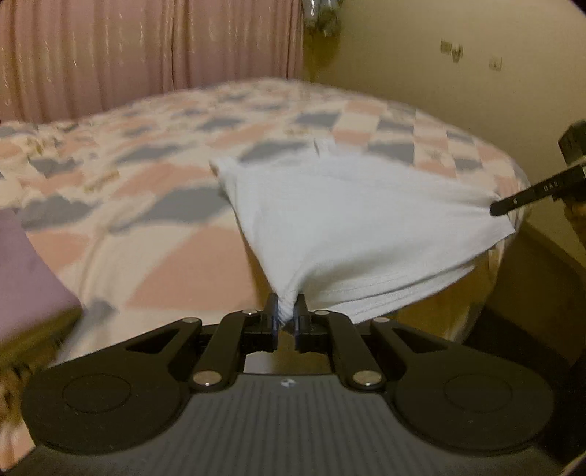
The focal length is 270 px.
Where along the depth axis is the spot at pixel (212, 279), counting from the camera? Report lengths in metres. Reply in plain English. 0.25 m.
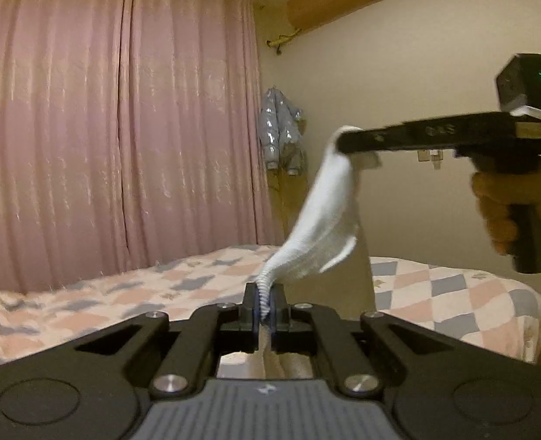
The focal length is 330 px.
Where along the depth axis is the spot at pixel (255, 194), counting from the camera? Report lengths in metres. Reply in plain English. 2.54 m.
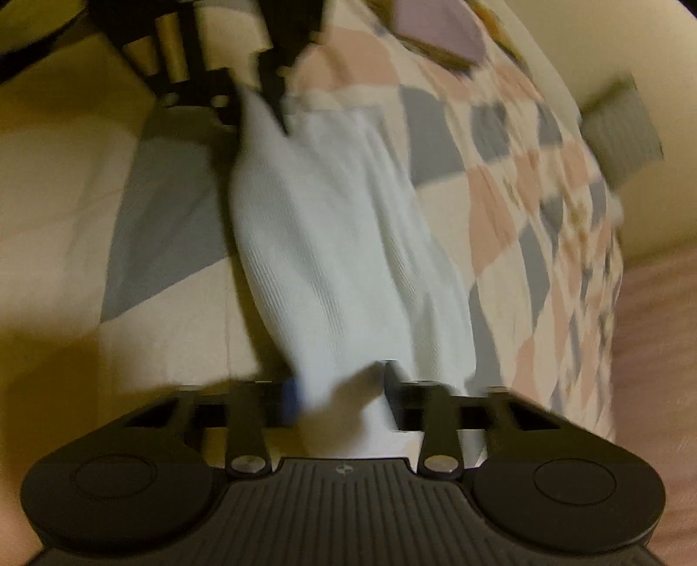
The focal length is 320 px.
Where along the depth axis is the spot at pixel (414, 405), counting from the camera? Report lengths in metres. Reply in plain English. 0.09 m.
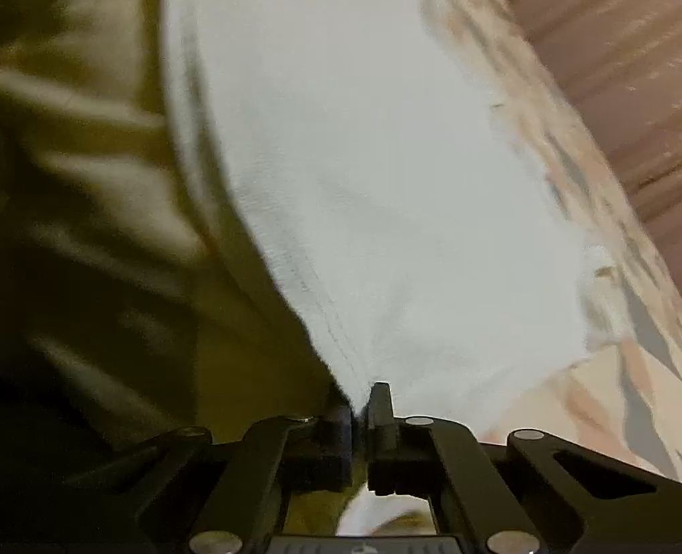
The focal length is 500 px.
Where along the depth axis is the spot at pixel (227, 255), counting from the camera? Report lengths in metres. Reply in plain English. 0.15 m.
